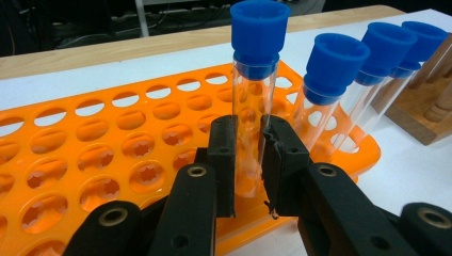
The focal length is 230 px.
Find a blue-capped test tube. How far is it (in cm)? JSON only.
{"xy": [339, 54], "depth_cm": 6.7}
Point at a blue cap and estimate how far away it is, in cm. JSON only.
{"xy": [259, 16], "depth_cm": 5.9}
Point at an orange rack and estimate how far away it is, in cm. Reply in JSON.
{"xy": [98, 146], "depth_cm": 13.1}
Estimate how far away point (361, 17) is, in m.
0.473
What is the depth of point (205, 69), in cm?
18.6
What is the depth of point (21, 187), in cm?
11.1
